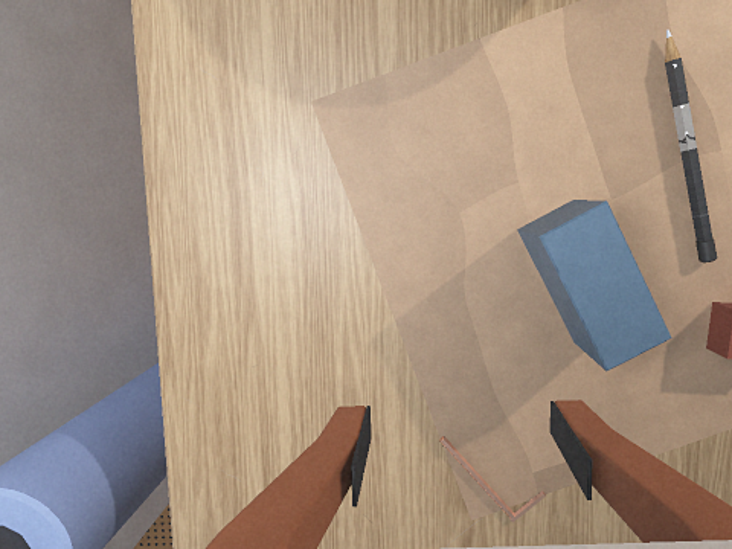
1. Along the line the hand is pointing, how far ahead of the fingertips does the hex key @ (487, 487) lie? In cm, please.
16.8 cm
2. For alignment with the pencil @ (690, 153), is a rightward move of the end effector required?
Yep
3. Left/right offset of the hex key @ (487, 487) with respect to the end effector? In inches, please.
1.2 in right
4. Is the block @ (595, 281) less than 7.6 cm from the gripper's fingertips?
Nope
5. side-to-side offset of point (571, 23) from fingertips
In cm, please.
7.5 cm right
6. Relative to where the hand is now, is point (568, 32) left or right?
Right
